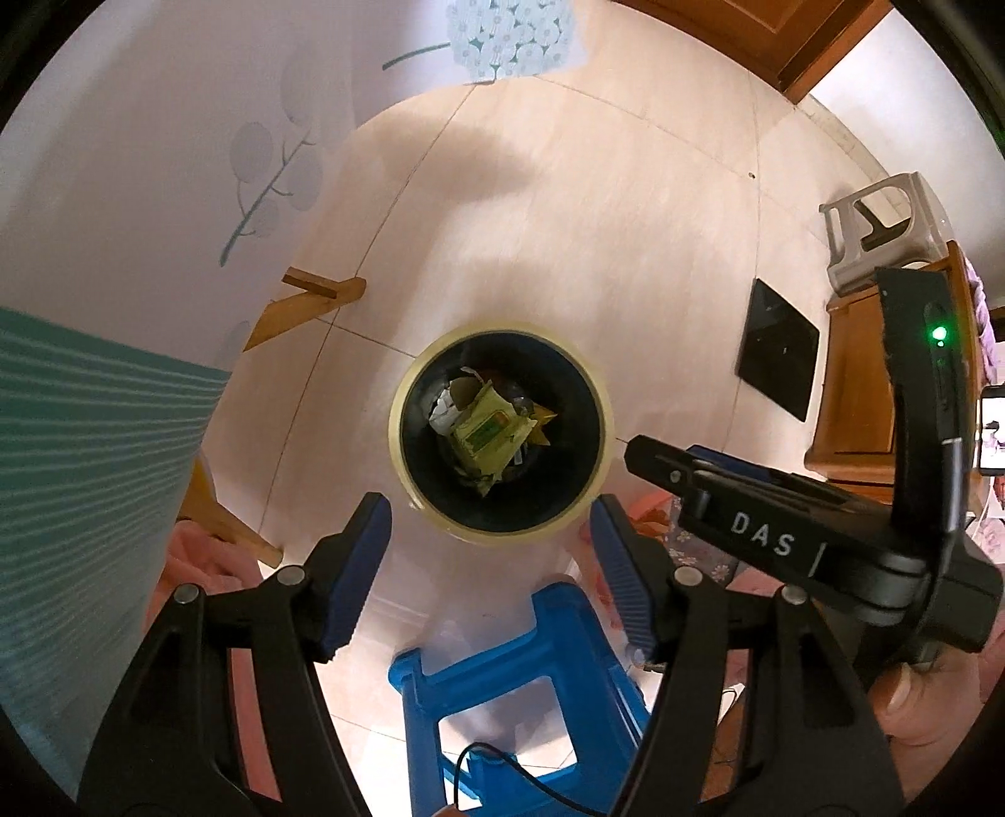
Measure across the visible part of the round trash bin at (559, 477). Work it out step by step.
Real size ≈ 24.8 cm
Edge pixels: (389, 434), (613, 434)
Size in the image = 613 − 389 = 224 px
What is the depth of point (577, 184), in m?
0.710
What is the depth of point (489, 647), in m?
0.635
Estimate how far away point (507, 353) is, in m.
0.513
